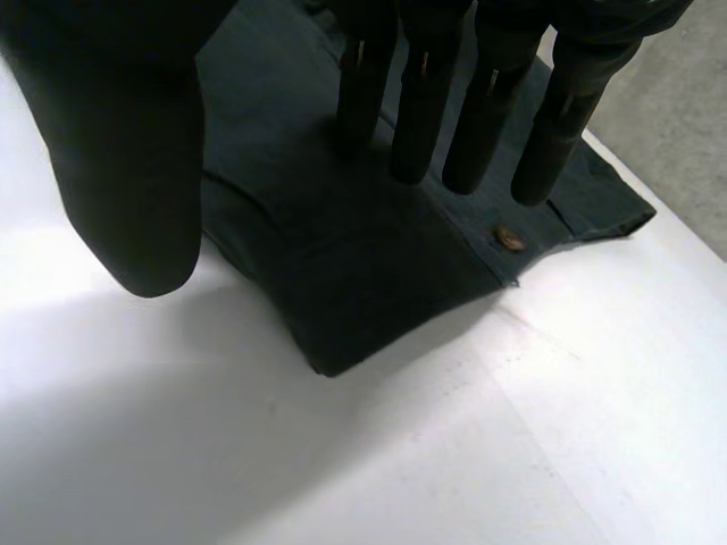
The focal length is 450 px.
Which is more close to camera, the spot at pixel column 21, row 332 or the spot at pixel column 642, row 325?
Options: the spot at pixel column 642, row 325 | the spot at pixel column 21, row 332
the spot at pixel column 21, row 332
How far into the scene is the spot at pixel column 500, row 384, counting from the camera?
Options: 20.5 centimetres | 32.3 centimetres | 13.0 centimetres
32.3 centimetres
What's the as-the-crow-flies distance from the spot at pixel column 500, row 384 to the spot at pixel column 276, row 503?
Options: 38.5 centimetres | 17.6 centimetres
17.6 centimetres
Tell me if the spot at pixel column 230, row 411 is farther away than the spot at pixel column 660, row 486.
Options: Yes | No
No
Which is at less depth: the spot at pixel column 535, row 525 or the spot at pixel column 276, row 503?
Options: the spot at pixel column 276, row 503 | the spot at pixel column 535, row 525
the spot at pixel column 276, row 503
